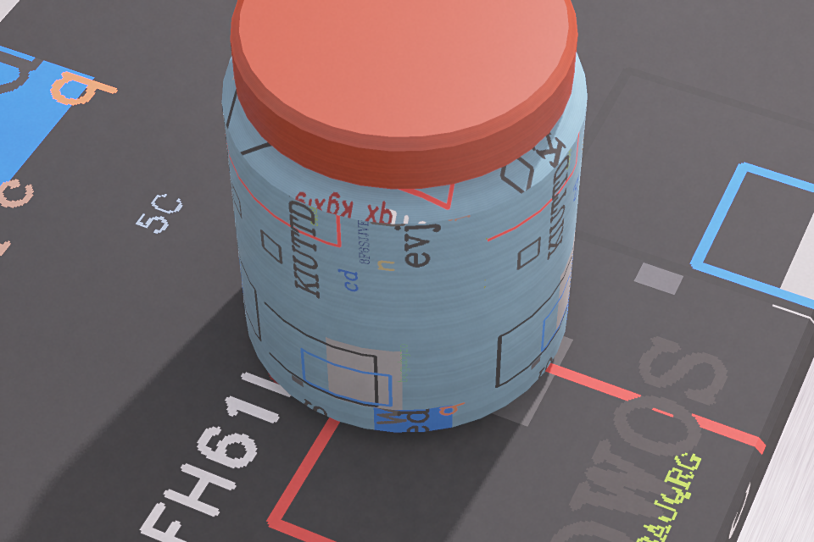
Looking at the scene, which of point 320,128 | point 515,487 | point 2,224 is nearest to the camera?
point 320,128

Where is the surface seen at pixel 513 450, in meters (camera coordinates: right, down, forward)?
(0.025, 0.042, 0.449)

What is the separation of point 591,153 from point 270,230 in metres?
0.130

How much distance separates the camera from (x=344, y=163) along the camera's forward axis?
1.261ft

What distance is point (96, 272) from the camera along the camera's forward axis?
0.486 meters

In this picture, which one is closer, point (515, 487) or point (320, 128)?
point (320, 128)

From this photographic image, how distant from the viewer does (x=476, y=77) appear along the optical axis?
389 millimetres

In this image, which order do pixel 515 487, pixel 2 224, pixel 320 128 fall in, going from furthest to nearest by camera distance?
pixel 2 224
pixel 515 487
pixel 320 128

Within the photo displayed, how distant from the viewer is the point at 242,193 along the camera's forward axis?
415mm

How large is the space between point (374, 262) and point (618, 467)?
86 millimetres

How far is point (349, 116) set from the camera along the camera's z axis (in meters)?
0.382

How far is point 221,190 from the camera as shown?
50.4 cm

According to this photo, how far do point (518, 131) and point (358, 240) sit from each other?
40 millimetres

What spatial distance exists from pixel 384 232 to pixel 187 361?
0.094m

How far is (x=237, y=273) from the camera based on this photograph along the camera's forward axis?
1.592ft

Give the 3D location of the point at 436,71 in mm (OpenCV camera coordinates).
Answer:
(6, -41, 391)

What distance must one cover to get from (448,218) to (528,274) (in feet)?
0.115

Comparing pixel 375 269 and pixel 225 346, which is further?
pixel 225 346

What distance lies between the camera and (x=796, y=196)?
1.645ft

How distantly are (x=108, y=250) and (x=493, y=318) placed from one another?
0.389 feet

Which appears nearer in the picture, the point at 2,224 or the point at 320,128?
the point at 320,128

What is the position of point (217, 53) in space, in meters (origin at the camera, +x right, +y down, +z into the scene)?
(-0.053, -0.061, 0.538)

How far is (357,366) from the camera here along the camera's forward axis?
1.407ft
